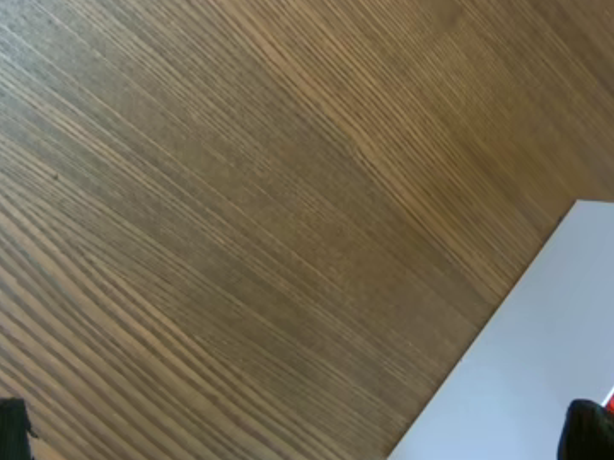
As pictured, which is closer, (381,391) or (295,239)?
(295,239)

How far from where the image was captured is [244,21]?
262 millimetres

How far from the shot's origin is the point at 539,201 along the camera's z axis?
32.8cm

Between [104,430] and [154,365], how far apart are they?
0.125ft

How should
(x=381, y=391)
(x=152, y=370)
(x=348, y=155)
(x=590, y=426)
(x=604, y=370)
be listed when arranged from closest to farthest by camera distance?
(x=590, y=426), (x=604, y=370), (x=152, y=370), (x=348, y=155), (x=381, y=391)

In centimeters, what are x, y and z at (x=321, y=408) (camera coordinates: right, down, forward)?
(0.8, 9.5, 29.6)

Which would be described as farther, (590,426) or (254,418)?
(254,418)

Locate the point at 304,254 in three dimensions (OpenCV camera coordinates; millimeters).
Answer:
(-1, 13, 284)

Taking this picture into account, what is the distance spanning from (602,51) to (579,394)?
20.7 centimetres

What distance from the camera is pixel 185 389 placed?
272mm

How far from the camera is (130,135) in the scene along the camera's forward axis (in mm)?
251

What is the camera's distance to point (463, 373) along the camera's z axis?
31.0 centimetres

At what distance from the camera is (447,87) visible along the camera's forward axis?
30.0 cm

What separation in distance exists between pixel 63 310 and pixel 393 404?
0.181 meters

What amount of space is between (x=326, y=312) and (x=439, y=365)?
0.078m

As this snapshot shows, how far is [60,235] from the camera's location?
24.6 cm

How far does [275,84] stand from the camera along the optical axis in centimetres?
27.0

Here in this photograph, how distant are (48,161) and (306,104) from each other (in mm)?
123

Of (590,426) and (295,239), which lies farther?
(295,239)

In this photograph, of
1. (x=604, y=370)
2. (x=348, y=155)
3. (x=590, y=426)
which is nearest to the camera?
(x=590, y=426)

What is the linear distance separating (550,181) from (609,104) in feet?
0.206

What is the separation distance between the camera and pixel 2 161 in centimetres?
23.5

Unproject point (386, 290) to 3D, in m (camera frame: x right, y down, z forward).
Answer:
(0.043, 0.033, 0.301)
